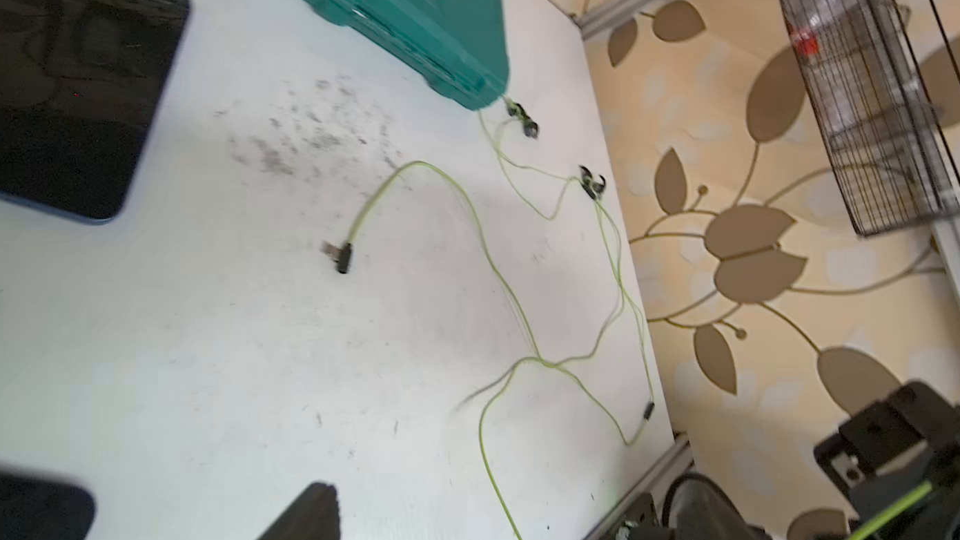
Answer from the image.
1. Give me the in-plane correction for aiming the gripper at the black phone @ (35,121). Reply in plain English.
21.8 cm left and 4.0 cm up in the tool frame.
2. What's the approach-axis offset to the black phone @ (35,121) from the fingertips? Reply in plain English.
I'd say 15.2 cm.
